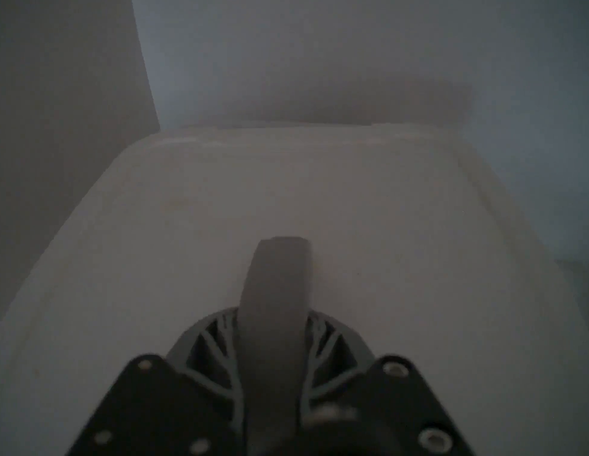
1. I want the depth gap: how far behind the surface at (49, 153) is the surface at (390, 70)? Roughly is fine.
around 7 cm
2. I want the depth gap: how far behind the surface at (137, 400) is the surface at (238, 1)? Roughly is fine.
around 27 cm
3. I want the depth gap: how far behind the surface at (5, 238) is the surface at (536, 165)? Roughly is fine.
around 14 cm
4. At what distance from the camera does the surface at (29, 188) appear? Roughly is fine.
around 27 cm
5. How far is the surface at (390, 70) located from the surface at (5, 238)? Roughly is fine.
around 49 cm
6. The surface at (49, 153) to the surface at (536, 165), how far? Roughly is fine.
around 65 cm
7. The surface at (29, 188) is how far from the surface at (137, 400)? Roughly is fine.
around 34 cm
